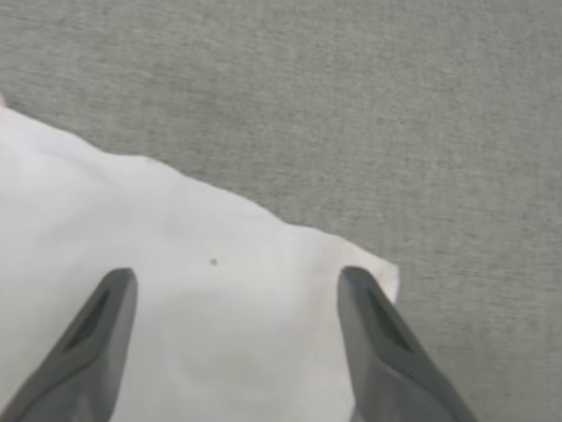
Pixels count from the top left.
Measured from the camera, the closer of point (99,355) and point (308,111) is point (99,355).
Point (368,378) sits 3.4 inches from the camera.
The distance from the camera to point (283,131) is 6.2 inches.
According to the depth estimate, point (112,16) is 6.1 inches from the camera.
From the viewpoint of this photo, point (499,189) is 6.8 inches away.
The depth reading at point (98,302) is 3.5 inches.
